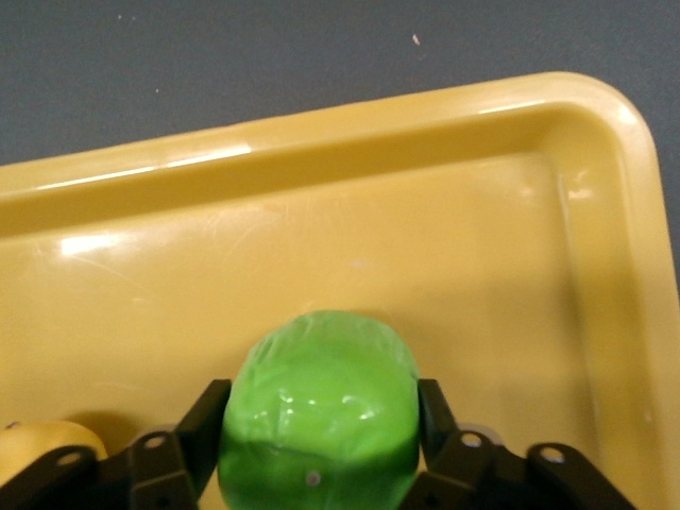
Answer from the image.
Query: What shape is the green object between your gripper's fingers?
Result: Rounded, like a ball
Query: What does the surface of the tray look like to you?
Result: It is smooth and glossy, with bright reflections and faint scratches.
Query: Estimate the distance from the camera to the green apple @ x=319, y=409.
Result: It's about 120 mm away.
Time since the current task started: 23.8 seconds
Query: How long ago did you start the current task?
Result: 23.8 seconds ago
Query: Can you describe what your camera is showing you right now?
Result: My black gripper fingers are on either side of a shiny green rounded object over a yellow tray, with part of another yellow object at the lower left and a dark surface beyond the tray.
